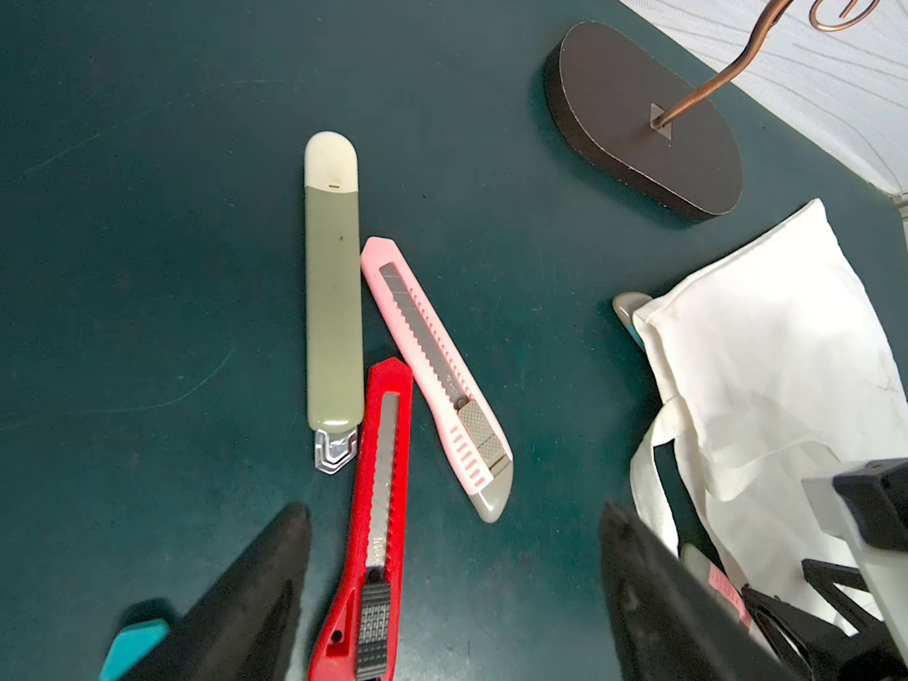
Operator: What is the lateral distance, with direction, from the gripper tips to the olive knife at pixel (333, 305)? (in centimetres) Return JSON. Positive means left.
Robot: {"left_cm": 6.2}
Operator: State the distance between the gripper fingertips and the pink knife at pixel (433, 357). (in centimetres) Return JSON.
Robot: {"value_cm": 14.0}
Operator: Work out how far the olive knife at pixel (333, 305) is from the camera's viewpoint. (in centimetres) Return JSON.
Robot: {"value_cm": 21.3}
Operator: Identify whether the red snap-off knife at pixel (381, 495) is left or right of the gripper in the image. Return JSON.
Robot: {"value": "left"}
Operator: Looking at this photo, what's the depth of the red snap-off knife at pixel (381, 495)? (in centimetres) Return JSON.
Robot: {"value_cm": 20.6}
